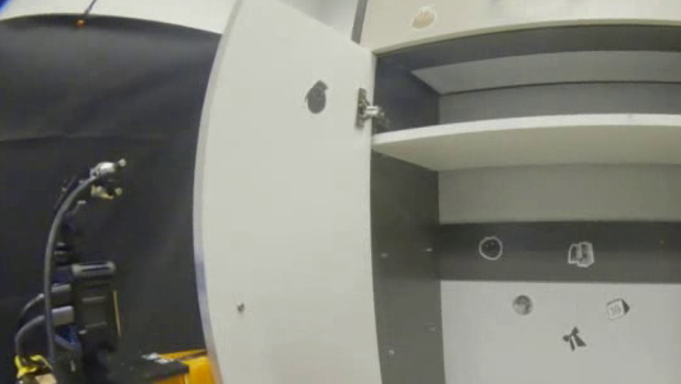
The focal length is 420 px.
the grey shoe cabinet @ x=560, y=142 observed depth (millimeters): 343
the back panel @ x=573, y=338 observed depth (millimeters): 433
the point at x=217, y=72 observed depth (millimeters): 257
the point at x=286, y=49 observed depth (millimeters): 307
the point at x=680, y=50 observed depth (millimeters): 291
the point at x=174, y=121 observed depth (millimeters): 690
